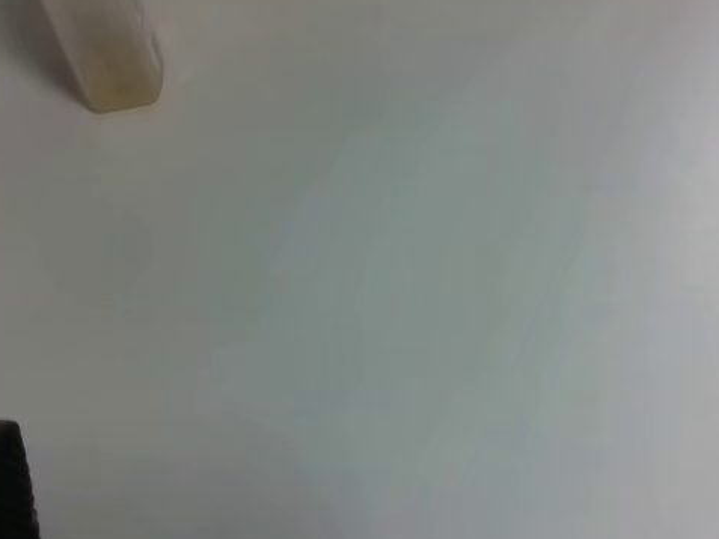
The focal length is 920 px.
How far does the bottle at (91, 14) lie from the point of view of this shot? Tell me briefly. About 423 millimeters.
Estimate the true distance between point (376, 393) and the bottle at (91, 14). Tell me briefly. About 214 millimeters.
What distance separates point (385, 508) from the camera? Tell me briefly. 361 millimeters.
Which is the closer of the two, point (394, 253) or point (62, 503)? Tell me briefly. Point (62, 503) is nearer the lens.
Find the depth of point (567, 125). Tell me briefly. The camera is 478 millimeters from point (567, 125).
